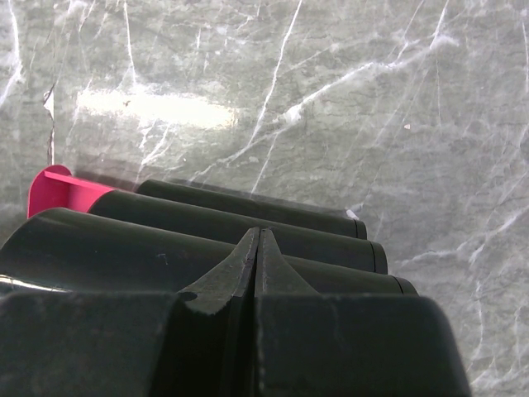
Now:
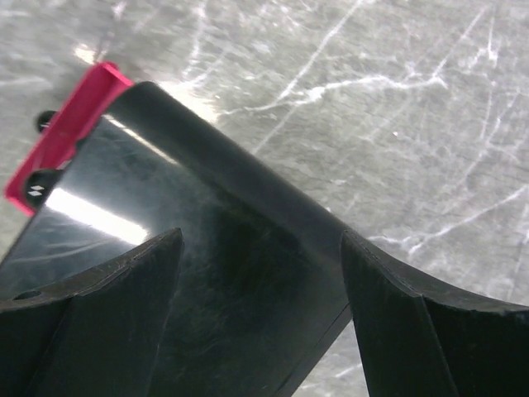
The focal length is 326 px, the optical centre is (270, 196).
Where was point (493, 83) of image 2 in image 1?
[524, 11]
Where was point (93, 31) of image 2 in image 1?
[36, 137]
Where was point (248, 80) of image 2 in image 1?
[211, 129]
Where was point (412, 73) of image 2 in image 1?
[406, 43]
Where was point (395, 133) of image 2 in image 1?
[407, 126]
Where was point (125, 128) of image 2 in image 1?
hidden
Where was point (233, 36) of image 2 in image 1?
[176, 86]
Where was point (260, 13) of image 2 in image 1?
[196, 46]
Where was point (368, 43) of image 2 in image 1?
[336, 29]
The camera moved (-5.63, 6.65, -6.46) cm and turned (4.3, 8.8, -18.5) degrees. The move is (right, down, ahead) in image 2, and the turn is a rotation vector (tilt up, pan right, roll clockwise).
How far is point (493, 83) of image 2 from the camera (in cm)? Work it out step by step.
Same point in image 1: (524, 11)
Lens distortion: small
Without the rotation = (524, 11) rotated by (-4.3, -8.8, 18.5) degrees = (481, 129)
Disparity in y = 129 - 83 = 46 px
Pixels from centre = 129 - 196 = -67 px
Depth = (focal length * move down - pixels from centre * move ahead) / disparity = (326 * 6.65 - (-67) * (-6.46)) / 46 = (2167.9 - 432.82) / 46 = 1735.08 / 46 = 37.7 cm
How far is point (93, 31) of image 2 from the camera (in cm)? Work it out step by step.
Same point in image 1: (36, 137)
Lens distortion: small
Without the rotation = (36, 137) rotated by (-4.3, -8.8, 18.5) degrees = (-11, 69)
Disparity in x = -11 - 93 = -104 px
Pixels from centre = -11 - 270 = -281 px
Depth = (focal length * move right - pixels from centre * move ahead) / disparity = (326 * (-5.63) - (-281) * (-6.46)) / (-104) = (-1835.38 - 1815.26) / (-104) = -3650.64 / (-104) = 35.1 cm
